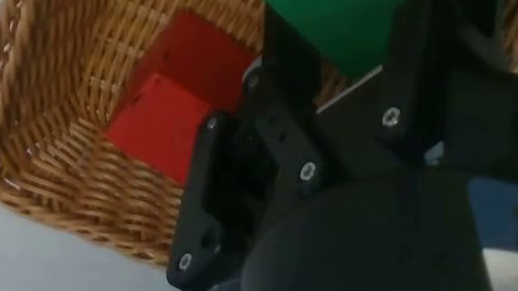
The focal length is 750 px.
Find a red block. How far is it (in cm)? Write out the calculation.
Location: (189, 73)
Opposite edges: (138, 158), (221, 33)
Span in pixels = sqrt((221 - 138)**2 + (158 - 33)**2) = 150 px
Physical span ~ 6.7 cm
Distance = focal length * physical span / span in pixels = 750 * 6.7 / 150 = 33.5 cm
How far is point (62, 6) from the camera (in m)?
0.32
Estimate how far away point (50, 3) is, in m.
0.30
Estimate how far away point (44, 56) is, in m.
0.33
